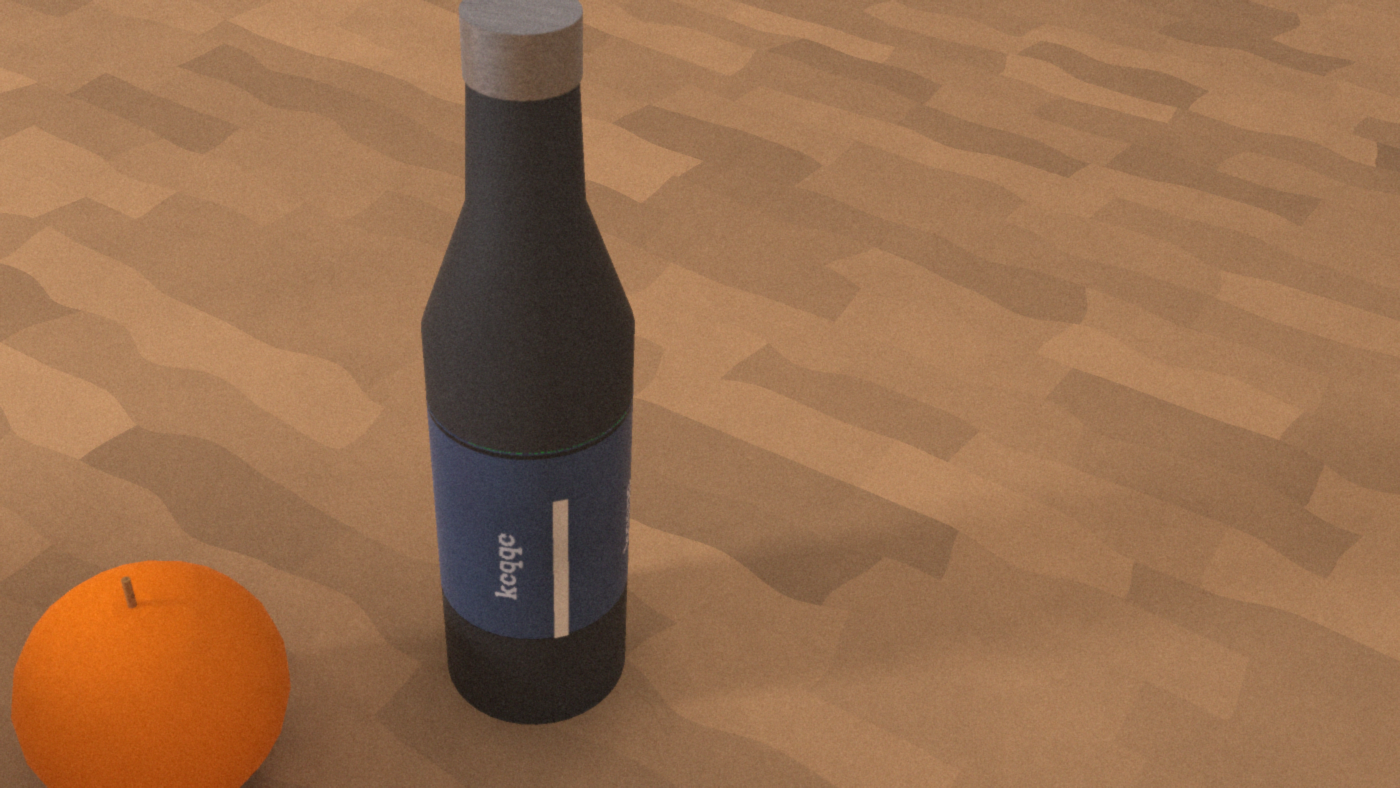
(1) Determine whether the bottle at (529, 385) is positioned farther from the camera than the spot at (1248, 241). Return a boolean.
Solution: false
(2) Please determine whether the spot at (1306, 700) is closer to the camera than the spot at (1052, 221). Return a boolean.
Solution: true
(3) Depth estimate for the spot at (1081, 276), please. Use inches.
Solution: Maybe 27.7 inches.
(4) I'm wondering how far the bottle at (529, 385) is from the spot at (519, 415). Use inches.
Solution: My estimate is 0.4 inches.
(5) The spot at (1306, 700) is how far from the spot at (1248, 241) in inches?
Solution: My estimate is 12.1 inches.
